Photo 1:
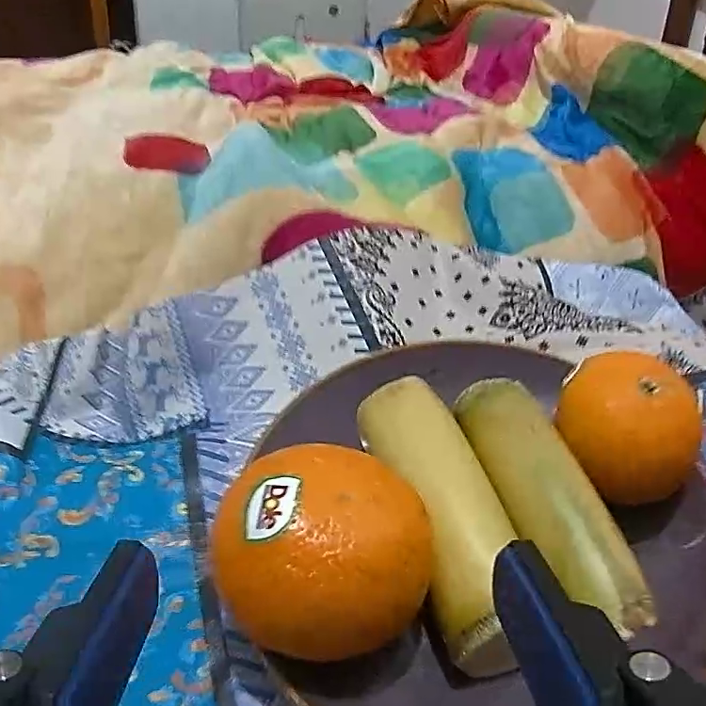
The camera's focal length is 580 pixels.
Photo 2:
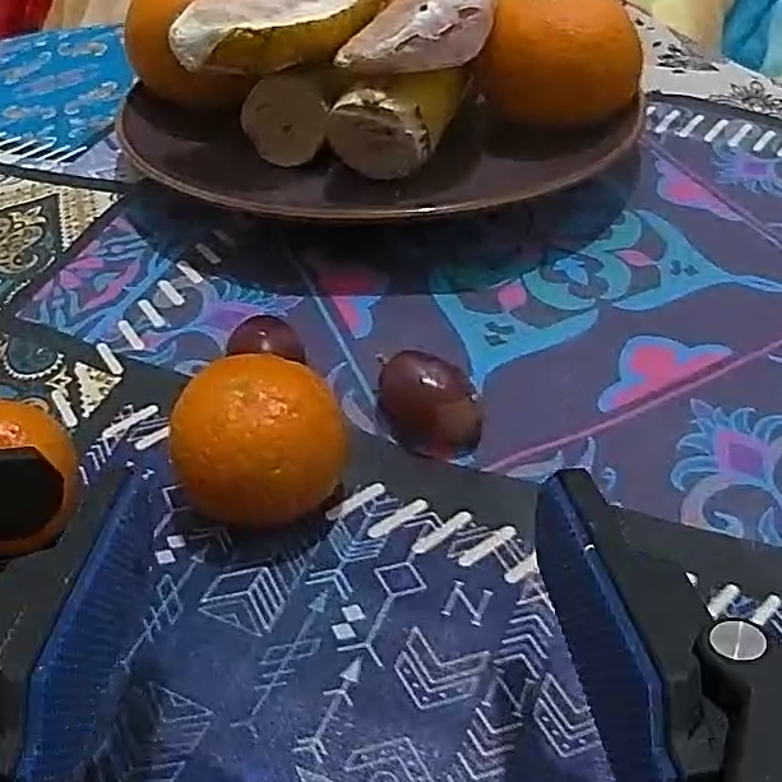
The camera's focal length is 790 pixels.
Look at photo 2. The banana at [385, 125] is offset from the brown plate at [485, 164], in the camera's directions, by 3.5cm left, 0.7cm up and 2.9cm back.
